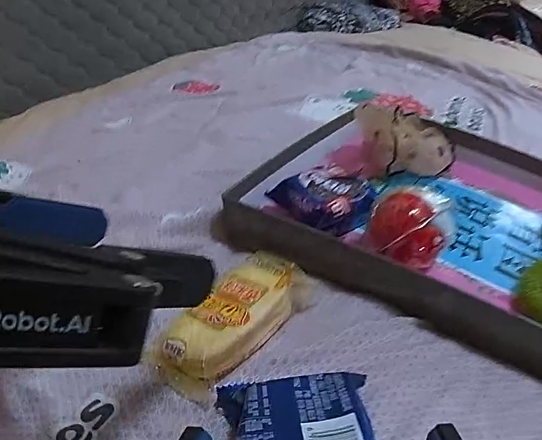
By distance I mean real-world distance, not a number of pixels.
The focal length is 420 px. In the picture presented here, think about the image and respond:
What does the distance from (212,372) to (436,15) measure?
1743 millimetres

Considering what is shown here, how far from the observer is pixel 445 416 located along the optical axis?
6.70 inches

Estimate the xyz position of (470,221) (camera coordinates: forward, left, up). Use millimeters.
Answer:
(305, -154, 4)

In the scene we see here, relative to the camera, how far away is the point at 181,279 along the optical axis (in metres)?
0.136

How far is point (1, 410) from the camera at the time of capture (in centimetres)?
17.5

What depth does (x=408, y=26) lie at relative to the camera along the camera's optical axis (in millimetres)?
1402

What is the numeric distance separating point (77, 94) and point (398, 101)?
20.84 inches

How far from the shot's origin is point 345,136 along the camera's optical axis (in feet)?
1.353

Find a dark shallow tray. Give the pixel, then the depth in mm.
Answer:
(470, 318), 208 mm

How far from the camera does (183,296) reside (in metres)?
0.147

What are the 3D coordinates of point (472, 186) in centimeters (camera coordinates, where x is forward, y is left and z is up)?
(35.0, -17.8, 3.7)

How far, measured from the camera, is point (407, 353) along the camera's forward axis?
207 millimetres

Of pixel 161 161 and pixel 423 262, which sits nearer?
pixel 423 262

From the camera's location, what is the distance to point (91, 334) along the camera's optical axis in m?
0.080

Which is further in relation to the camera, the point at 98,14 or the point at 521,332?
the point at 98,14

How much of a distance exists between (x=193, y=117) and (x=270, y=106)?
9.3 centimetres

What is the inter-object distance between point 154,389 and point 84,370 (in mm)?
45

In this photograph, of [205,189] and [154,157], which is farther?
[154,157]

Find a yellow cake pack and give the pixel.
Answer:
[223, 318]
